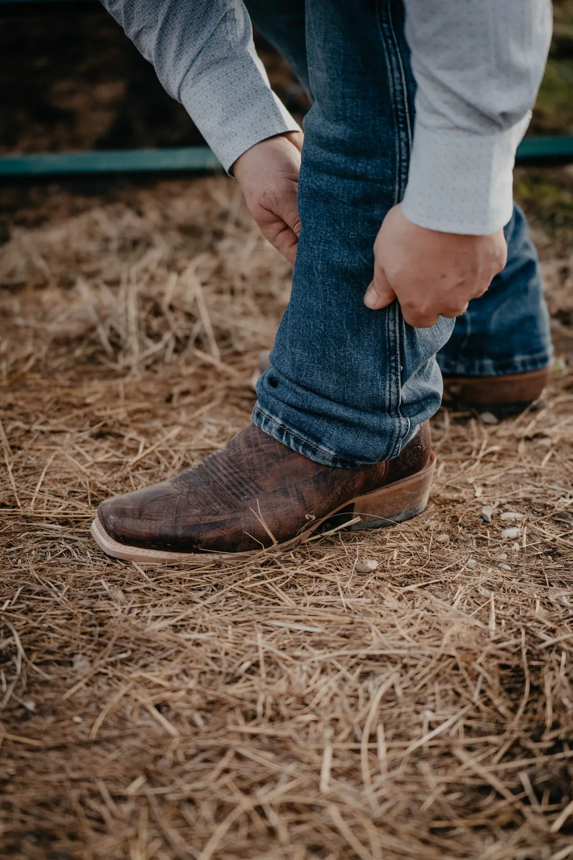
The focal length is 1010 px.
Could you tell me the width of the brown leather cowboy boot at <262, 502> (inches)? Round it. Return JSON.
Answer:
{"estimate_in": 4}
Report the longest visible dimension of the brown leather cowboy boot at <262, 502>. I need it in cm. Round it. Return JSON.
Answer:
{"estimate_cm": 29}
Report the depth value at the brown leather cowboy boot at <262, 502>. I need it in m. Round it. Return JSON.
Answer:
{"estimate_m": 0.85}
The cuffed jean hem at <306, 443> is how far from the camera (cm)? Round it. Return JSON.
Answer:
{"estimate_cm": 85}
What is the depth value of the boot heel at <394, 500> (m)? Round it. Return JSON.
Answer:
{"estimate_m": 0.90}
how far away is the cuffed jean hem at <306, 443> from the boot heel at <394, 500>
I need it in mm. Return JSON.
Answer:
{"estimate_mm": 111}
